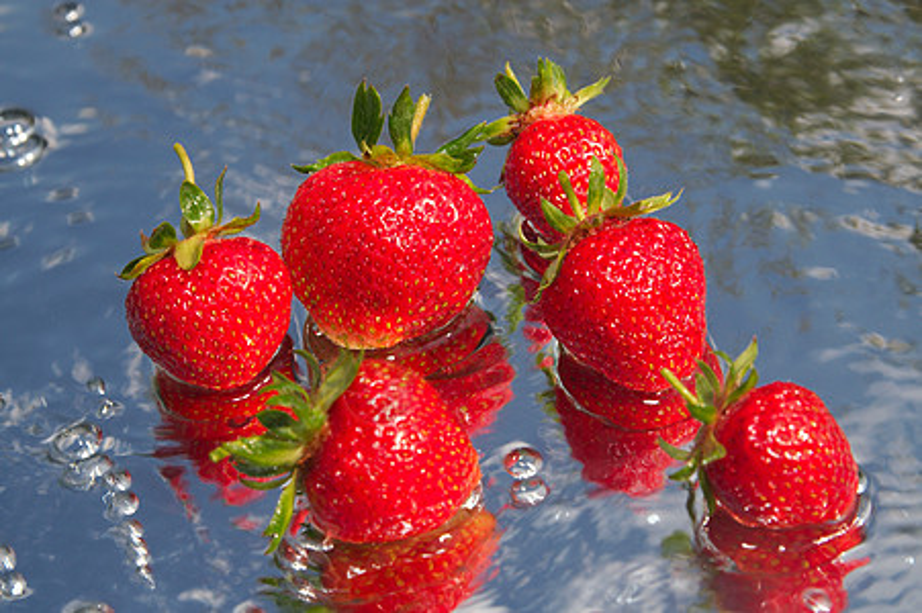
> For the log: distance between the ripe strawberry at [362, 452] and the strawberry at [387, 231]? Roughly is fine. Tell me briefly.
2 inches
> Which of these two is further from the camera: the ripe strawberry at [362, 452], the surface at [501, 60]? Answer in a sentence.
I think the surface at [501, 60].
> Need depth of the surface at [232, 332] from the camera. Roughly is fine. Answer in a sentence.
That's 15 inches.
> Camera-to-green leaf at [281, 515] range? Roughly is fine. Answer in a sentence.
I'd estimate 13 inches.
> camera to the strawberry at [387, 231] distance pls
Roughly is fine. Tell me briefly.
Roughly 15 inches.
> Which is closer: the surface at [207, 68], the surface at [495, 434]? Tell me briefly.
The surface at [495, 434], it seems.
